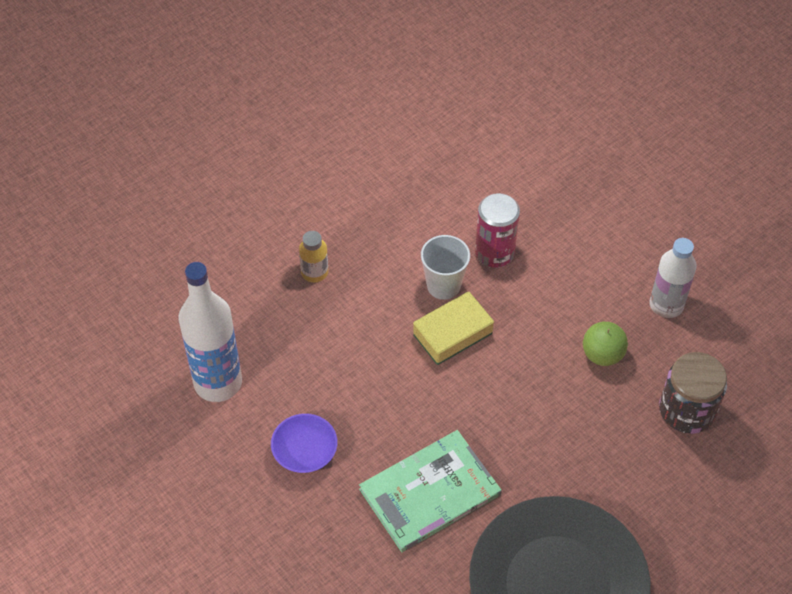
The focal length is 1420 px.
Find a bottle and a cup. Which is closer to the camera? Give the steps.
Bottle: at (209, 339), depth ≈ 205.2 cm
Cup: at (445, 265), depth ≈ 232.3 cm
Comparison: 205.2 < 232.3
Answer: bottle
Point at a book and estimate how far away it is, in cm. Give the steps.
Position in the image: (429, 490)
Endpoints: (379, 519), (479, 461)
Span in the image = √((479 − 379)² + (519 − 461)²) = 116 px
Real span ≈ 17.6 cm
Distance from the camera = focal length × real span ÷ span in the image = 1420 × 17.6 ÷ 116 = 215.4 cm
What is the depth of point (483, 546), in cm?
204.6
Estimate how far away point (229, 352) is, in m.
2.110
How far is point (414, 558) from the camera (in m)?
2.058
